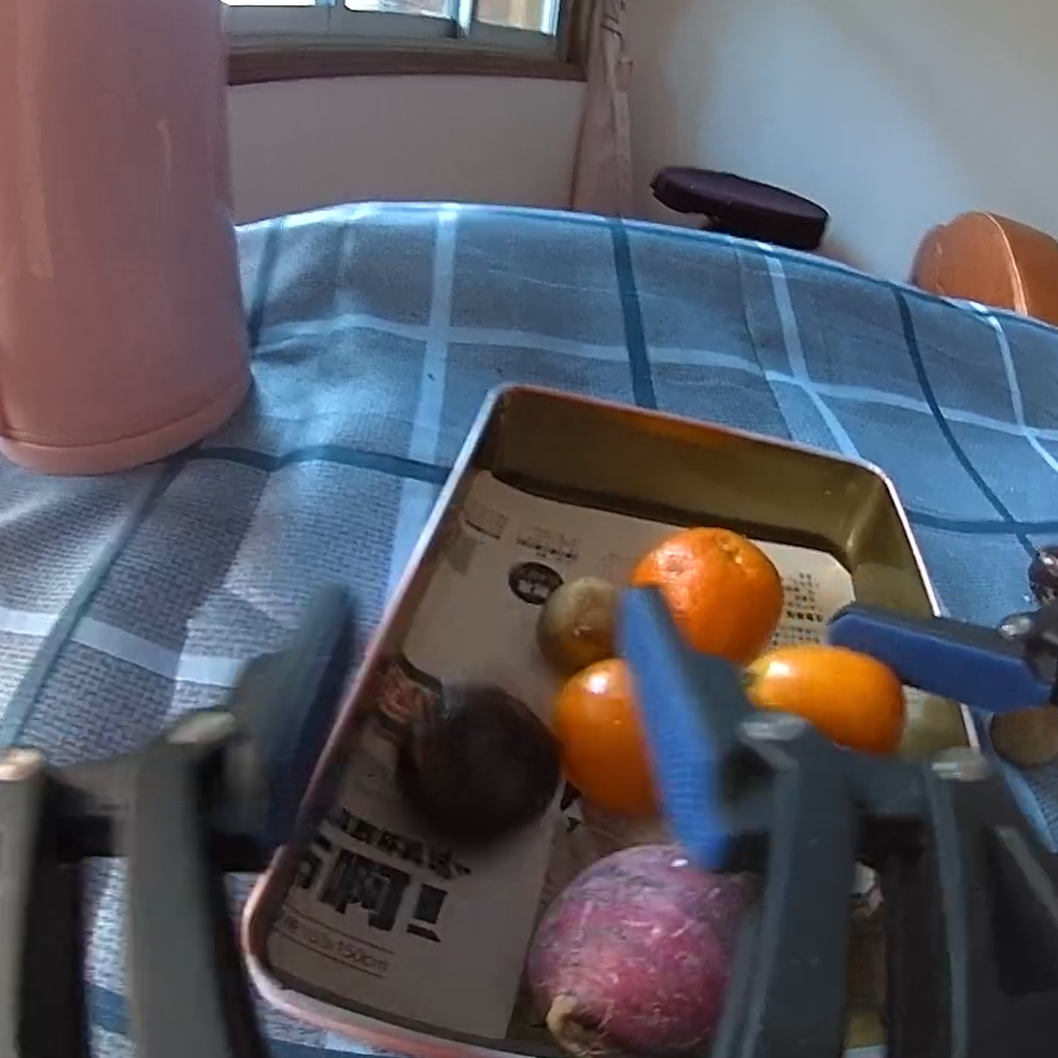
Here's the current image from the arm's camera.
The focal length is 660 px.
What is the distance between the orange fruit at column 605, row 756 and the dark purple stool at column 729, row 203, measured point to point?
About 201.1 cm.
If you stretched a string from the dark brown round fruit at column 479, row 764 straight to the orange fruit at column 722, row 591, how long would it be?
Approximately 8.5 cm.
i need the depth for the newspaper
It's 11.2 cm away.
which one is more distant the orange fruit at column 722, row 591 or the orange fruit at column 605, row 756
The orange fruit at column 722, row 591.
